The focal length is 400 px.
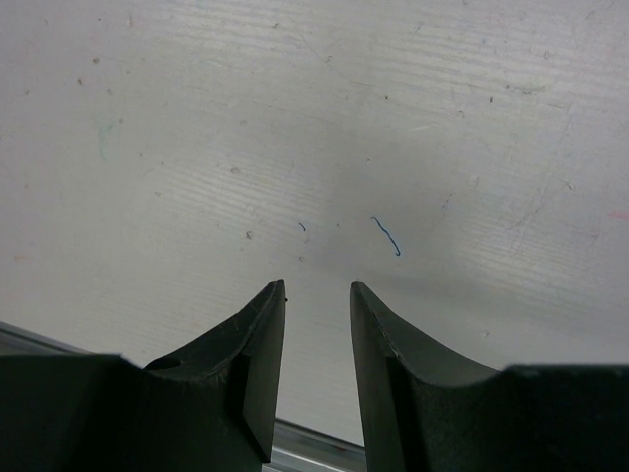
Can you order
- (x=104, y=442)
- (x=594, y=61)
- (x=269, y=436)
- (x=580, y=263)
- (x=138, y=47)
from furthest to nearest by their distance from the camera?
(x=138, y=47), (x=580, y=263), (x=594, y=61), (x=269, y=436), (x=104, y=442)

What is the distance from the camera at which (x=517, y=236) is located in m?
0.187

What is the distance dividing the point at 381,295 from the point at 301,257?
0.048 metres

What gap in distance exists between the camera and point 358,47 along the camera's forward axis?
181mm

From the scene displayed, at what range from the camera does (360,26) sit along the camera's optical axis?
7.04 inches

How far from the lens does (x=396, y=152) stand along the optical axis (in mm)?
190

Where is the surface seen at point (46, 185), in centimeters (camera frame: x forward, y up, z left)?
(24.1, 3.1, 16.3)

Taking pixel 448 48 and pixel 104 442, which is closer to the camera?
pixel 104 442

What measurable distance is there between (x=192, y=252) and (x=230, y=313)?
0.140 feet

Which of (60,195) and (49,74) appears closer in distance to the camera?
(49,74)

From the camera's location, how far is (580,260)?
18.3 centimetres

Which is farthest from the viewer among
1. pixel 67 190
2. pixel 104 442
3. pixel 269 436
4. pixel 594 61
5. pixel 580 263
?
pixel 67 190

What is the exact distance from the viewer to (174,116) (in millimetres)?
210

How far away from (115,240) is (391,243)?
165 mm

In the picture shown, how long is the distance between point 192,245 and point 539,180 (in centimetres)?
18.3

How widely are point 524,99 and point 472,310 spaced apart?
103 mm

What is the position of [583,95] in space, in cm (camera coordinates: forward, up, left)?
(16.6, 6.0, -11.4)

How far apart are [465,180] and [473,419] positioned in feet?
0.532

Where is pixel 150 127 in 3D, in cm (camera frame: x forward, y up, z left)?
(21.5, 5.9, 8.9)

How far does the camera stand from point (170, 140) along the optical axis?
0.704 ft

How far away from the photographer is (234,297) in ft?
0.761

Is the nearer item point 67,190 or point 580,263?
point 580,263

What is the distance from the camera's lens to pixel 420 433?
55mm
